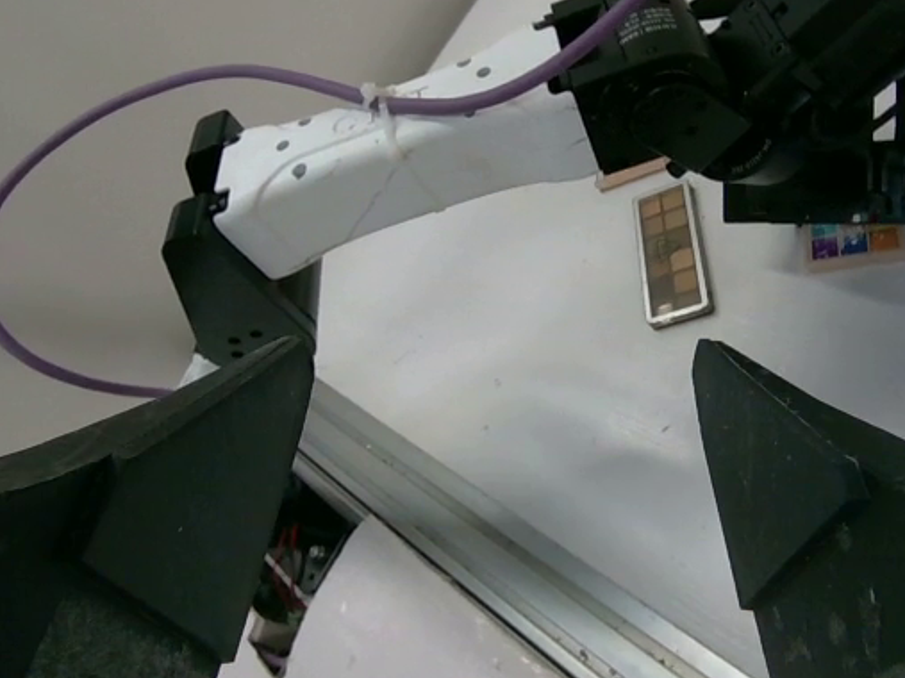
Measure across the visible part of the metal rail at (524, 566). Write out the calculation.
Physical size ≈ 6.6 cm
Edge pixels: (494, 611), (545, 536)
Size in pixels = sqrt((545 - 494)^2 + (611 - 536)^2) = 91 px
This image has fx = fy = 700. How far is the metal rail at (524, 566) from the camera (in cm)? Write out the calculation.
Distance = focal length * physical size / size in pixels = 700 * 6.6 / 91 = 50.8 cm
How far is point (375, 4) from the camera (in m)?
0.941
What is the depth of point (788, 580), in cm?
9.6
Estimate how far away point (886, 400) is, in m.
0.431
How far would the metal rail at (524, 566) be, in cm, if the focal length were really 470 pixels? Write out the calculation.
Distance = focal length * physical size / size in pixels = 470 * 6.6 / 91 = 34.1 cm
